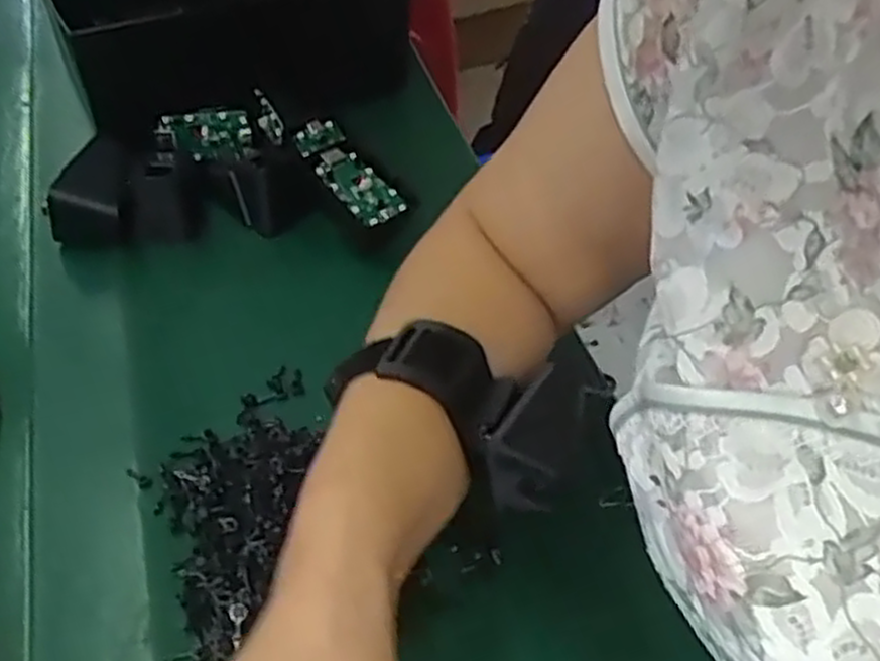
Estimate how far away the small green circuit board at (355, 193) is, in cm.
48.4
